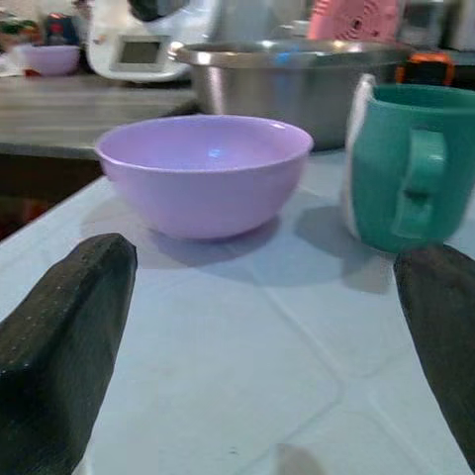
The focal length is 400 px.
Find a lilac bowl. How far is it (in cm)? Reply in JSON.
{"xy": [205, 177], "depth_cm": 21.3}
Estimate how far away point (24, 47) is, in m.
1.025
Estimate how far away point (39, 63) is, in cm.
95.7
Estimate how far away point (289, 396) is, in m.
0.160
